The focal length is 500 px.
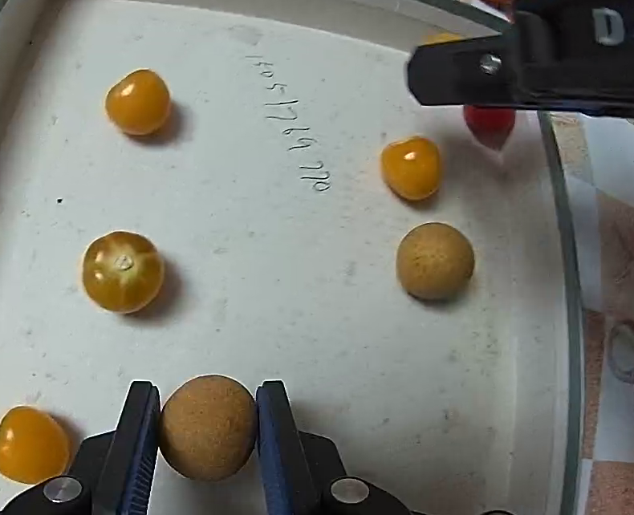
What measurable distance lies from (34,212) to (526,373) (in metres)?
0.180

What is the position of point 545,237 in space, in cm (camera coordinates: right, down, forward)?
(8.6, -0.7, 17.1)

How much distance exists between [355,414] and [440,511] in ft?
0.156

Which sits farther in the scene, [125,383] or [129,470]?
[125,383]

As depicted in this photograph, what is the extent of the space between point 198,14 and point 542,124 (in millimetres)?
146

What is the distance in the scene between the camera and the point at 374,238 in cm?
17.1

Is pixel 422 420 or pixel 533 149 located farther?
pixel 533 149

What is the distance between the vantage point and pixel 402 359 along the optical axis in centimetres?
16.0

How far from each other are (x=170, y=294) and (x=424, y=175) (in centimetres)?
9.3

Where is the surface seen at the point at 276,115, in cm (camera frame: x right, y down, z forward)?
(-1.4, -5.2, 17.6)

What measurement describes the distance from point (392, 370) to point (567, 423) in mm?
63

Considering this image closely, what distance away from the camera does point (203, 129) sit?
166 millimetres

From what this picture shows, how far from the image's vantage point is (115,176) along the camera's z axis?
152mm

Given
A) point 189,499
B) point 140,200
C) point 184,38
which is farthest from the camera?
point 184,38

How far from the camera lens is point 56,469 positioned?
0.107m

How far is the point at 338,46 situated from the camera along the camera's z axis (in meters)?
0.199

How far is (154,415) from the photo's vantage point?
0.102 metres

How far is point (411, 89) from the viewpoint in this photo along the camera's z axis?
148 mm

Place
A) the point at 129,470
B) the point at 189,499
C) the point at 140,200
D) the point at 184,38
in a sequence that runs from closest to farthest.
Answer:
the point at 129,470, the point at 189,499, the point at 140,200, the point at 184,38

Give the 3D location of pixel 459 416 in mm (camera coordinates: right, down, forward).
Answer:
(51, 53, 160)

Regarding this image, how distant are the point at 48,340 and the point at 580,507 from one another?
8.43 inches

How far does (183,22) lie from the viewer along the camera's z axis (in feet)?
0.597

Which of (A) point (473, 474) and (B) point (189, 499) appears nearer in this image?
(B) point (189, 499)
